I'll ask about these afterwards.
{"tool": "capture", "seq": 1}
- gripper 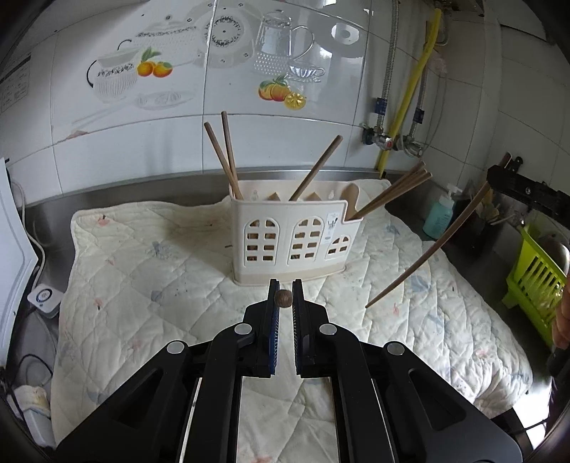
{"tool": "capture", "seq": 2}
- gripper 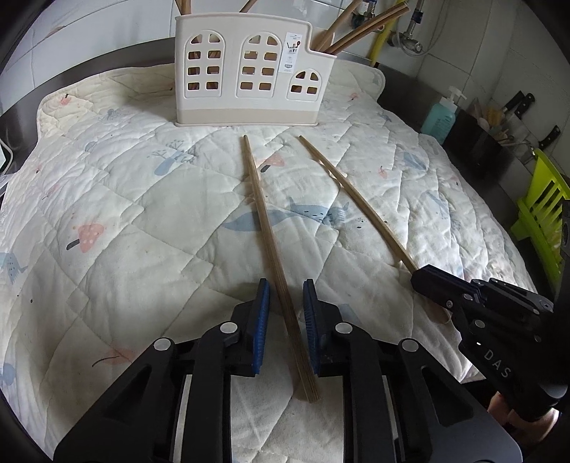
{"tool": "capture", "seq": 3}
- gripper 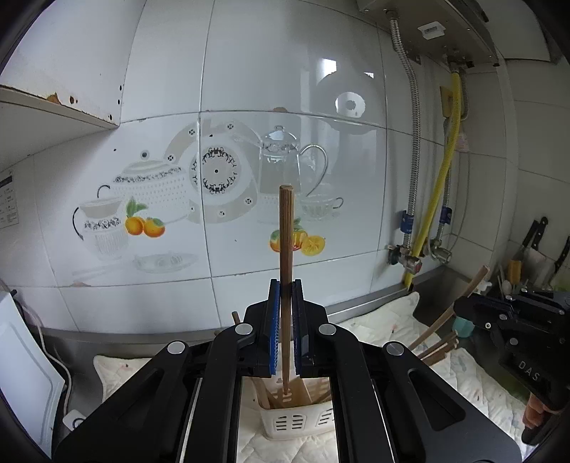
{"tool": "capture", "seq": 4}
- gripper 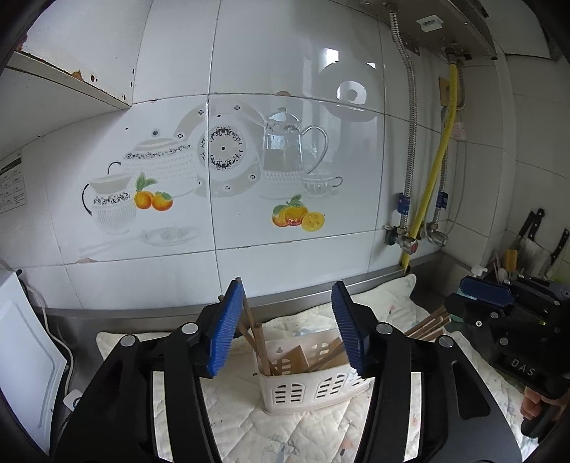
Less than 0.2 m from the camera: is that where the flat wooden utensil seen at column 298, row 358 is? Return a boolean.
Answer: false
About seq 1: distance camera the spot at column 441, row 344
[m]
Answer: 0.246 m
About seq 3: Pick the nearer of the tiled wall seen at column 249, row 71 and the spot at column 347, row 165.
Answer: the tiled wall seen at column 249, row 71
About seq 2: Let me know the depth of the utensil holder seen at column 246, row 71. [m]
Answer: 0.195 m
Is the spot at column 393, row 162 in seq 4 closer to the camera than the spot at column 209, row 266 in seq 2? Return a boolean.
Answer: false
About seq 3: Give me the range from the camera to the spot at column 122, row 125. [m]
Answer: 0.218 m
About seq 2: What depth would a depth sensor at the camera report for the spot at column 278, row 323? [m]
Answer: 0.113 m
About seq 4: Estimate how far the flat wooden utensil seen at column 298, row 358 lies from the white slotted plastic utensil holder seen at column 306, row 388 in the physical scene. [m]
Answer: 0.047 m
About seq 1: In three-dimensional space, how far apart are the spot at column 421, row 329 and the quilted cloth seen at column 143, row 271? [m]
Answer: 0.460 m
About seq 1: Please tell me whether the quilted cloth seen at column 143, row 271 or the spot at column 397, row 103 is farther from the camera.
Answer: the spot at column 397, row 103
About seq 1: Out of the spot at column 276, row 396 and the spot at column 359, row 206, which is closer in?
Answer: the spot at column 276, row 396
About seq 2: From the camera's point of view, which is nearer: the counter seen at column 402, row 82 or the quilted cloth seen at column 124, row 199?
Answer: the quilted cloth
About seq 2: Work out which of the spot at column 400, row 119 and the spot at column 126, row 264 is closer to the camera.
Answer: the spot at column 126, row 264
